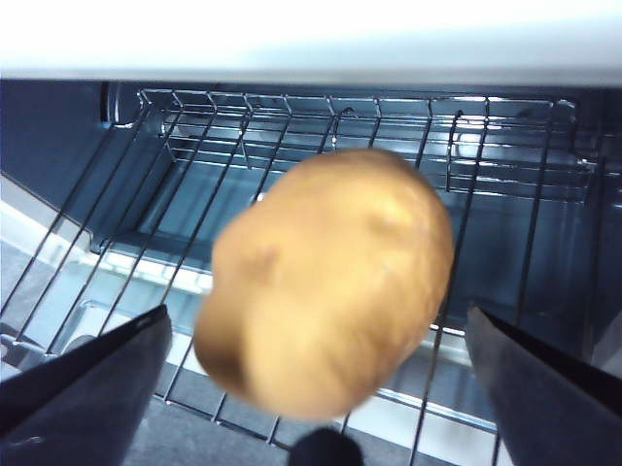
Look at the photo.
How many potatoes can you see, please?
Just one.
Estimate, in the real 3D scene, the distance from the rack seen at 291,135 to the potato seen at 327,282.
19 centimetres
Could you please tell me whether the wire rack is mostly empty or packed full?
The wire rack is mostly empty.
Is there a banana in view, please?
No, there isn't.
